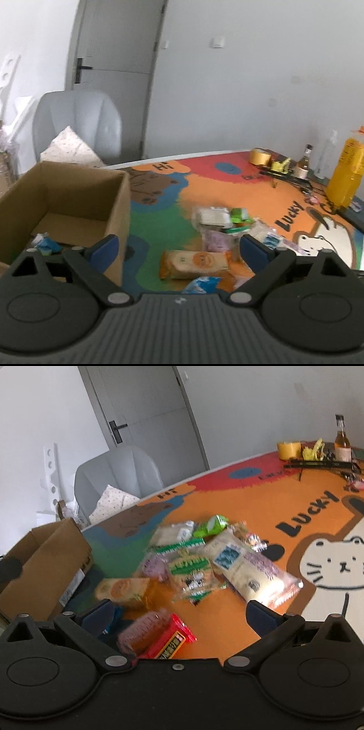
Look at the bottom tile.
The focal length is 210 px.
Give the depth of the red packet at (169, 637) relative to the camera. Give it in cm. The red packet at (169, 637) sits about 17.5 cm away.
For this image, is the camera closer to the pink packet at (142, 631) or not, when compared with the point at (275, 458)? Yep
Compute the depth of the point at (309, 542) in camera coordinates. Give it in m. Its depth is about 0.252 m.
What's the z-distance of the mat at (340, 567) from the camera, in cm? Roughly 20.0 cm from the viewpoint.
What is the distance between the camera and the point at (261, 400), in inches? About 36.8 in.
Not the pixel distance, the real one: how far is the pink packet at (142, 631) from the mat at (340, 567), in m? They're about 0.240 m apart.
